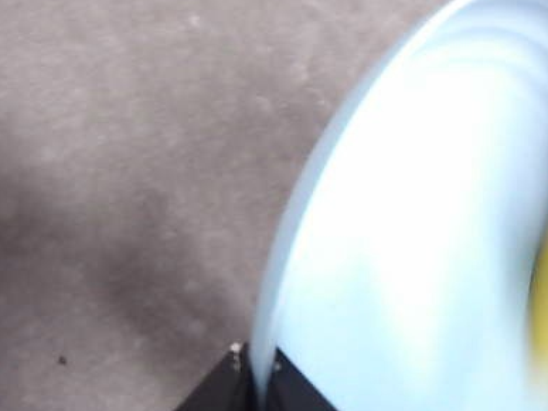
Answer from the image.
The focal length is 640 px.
How far is pixel x=537, y=404 from me, looking through this camera (centimetres)?
19.3 centimeters
Pixel x=88, y=54 is how far from the camera (centimetres)?
36.1 centimeters
As seen in the photo, which lies farther from the camera: pixel x=472, y=74 or pixel x=259, y=141?
pixel x=259, y=141
Camera distance of pixel x=71, y=318 (centimetres)?
29.0 centimeters
Tell me which of pixel x=475, y=2 and pixel x=170, y=372 is more distant from the lens.
pixel x=170, y=372
